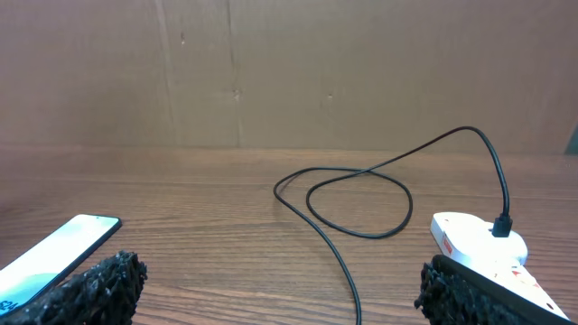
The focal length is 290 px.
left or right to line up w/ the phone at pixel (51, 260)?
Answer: left
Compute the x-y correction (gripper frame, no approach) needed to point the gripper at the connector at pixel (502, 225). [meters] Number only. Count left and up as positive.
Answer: (-0.206, -0.099)
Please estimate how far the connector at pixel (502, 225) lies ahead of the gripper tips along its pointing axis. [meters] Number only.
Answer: 0.156
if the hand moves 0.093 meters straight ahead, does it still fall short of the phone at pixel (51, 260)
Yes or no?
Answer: Yes.
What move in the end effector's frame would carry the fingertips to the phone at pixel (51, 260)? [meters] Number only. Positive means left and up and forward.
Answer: (0.278, -0.177, 0.188)
